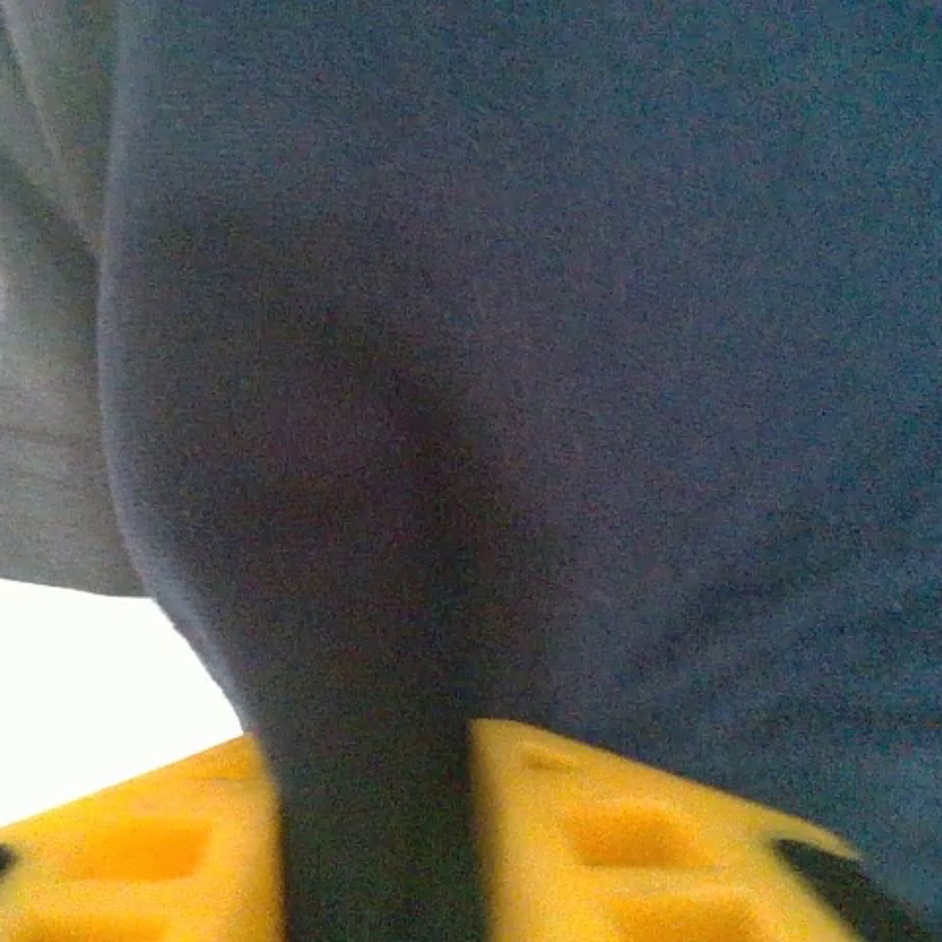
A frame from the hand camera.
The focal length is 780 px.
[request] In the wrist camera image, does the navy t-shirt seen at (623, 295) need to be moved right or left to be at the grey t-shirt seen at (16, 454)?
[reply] left
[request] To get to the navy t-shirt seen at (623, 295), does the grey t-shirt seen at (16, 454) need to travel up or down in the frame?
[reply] up
